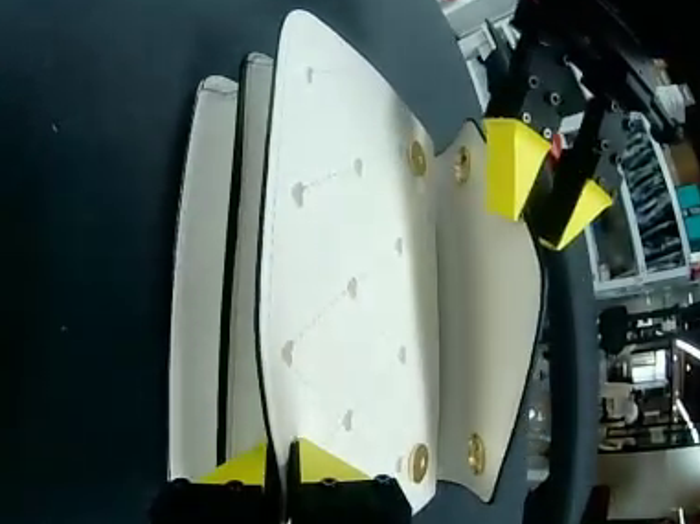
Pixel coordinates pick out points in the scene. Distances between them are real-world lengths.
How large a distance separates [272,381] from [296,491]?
31 mm

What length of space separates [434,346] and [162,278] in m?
0.128

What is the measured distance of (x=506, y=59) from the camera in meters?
1.006

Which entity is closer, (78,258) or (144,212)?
(78,258)

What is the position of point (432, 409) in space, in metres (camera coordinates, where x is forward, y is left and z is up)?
(0.178, -0.043, -0.071)

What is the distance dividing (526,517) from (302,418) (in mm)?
1084

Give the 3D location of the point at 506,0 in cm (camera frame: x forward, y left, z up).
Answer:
(269.7, -149.9, 232.2)

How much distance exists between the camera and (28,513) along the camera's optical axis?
0.071 metres

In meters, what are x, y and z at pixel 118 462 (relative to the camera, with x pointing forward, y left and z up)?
(0.101, 0.077, -0.068)

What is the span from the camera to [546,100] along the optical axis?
0.135 meters

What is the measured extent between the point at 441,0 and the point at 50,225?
3.810 meters

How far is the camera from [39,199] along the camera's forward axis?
10.0 cm

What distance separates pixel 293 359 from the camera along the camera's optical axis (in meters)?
0.106

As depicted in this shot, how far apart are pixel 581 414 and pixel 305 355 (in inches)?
39.34

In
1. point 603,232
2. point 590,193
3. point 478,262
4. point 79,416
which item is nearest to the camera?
point 79,416

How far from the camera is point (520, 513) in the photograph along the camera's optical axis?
1.290ft

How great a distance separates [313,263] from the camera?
0.381ft

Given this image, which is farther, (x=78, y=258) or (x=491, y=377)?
(x=491, y=377)

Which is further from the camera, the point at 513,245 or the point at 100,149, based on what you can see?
the point at 513,245

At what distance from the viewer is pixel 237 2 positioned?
196 mm

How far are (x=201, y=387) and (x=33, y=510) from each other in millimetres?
78

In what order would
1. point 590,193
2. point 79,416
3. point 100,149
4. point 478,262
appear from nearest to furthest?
point 79,416 < point 100,149 < point 590,193 < point 478,262

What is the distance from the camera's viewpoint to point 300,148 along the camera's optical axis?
0.377 ft
